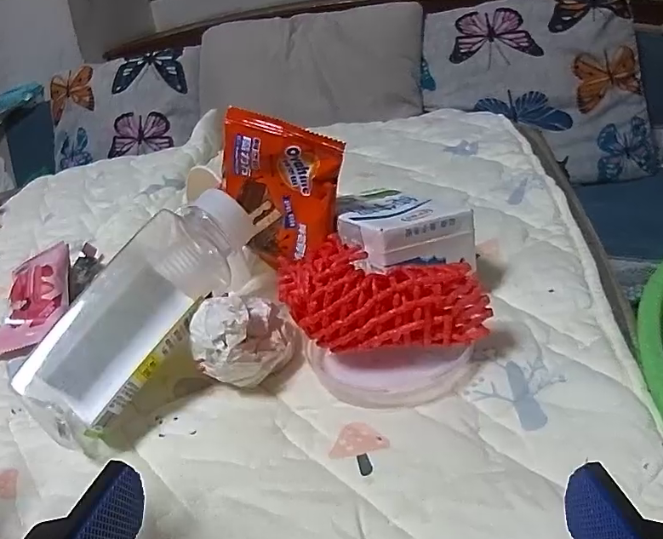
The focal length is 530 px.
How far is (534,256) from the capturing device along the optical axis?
13.48 inches

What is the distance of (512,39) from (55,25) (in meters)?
1.453

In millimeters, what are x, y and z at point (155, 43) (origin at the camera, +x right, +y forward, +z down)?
(-586, 1569, -759)

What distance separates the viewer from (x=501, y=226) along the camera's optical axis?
387mm

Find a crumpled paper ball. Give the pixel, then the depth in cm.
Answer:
[242, 335], 26.1 cm

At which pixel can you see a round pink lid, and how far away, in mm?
(393, 374), 270 mm

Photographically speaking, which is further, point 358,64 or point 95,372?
point 358,64

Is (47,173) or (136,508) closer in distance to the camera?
(136,508)

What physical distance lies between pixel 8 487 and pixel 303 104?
1116 mm

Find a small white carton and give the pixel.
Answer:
[408, 229]

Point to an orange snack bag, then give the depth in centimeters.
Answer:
(284,178), 32.7 centimeters

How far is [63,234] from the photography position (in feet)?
1.792

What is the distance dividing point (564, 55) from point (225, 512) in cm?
120.9

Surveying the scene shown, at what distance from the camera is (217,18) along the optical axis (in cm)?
193.4

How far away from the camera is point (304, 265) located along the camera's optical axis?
27.9 centimetres

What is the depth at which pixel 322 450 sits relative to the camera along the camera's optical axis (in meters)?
0.238

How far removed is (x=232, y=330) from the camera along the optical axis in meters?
0.261

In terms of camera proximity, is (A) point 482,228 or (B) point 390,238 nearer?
(B) point 390,238

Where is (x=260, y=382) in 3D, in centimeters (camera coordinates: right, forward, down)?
(-4.0, 28.6, 6.2)

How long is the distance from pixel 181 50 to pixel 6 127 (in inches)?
31.41

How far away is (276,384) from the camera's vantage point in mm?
284

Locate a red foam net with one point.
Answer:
[393,306]
